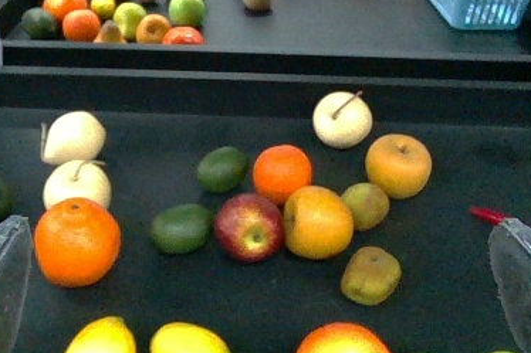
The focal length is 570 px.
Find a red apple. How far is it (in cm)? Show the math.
Location: (249, 234)
Opposite edges: (215, 227), (283, 227)
Span in the image = 283 - 215 = 68 px
Physical span ≈ 7.7 cm
Distance = focal length * physical span / span in the image = 570 * 7.7 / 68 = 64.5 cm
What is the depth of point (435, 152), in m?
0.84
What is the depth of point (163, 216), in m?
0.68
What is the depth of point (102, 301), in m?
0.62
